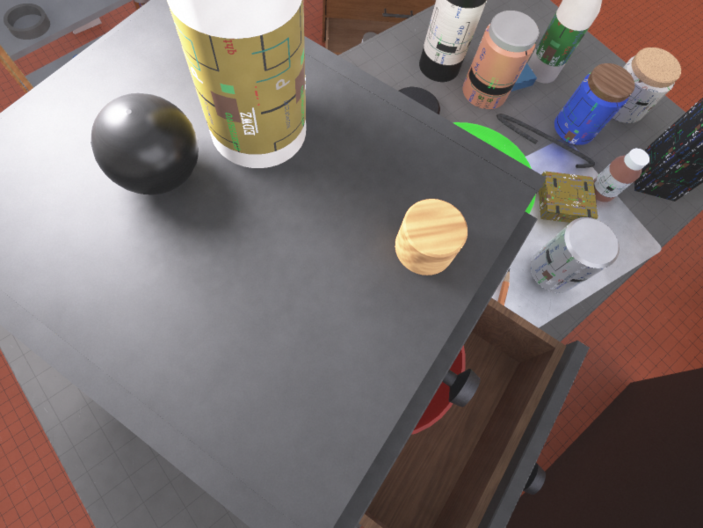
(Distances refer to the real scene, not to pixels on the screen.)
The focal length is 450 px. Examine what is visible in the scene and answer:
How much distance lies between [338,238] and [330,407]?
100mm

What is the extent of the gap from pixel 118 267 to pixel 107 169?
57mm

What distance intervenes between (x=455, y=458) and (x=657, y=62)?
2.366 ft

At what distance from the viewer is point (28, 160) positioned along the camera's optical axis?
285 millimetres

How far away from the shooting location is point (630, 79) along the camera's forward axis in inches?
27.45

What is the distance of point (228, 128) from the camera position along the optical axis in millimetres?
262

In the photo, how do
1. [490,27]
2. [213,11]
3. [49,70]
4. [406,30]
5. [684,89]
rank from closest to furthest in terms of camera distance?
[213,11], [490,27], [406,30], [49,70], [684,89]

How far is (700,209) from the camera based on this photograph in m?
0.77

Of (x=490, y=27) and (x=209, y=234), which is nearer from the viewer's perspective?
(x=209, y=234)

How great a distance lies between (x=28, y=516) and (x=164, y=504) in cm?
95.5

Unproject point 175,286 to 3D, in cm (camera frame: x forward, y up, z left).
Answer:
(26.2, -1.3, 10.2)

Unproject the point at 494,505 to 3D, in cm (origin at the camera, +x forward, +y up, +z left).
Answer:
(36.1, -19.2, -11.4)

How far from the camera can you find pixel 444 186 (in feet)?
0.99

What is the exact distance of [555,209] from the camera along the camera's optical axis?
709 mm

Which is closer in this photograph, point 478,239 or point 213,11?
point 213,11

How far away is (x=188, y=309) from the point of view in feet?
0.85

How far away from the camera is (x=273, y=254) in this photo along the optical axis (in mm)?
274

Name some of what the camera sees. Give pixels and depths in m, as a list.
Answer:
- box (567, 197): 0.719 m
- jar (648, 82): 0.738 m
- can (575, 255): 0.587 m
